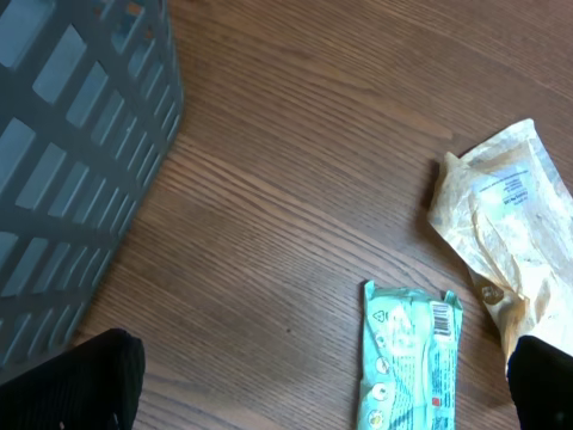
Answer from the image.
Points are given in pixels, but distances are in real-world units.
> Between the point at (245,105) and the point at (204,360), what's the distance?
Best guess: 21 cm.
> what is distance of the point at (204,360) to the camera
30 cm from the camera.
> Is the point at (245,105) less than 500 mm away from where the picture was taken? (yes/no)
Yes.
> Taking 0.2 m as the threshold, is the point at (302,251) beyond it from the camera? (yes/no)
Yes.
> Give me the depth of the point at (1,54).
Estimated at 12 cm.
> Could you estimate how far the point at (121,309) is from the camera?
Close to 31 cm.
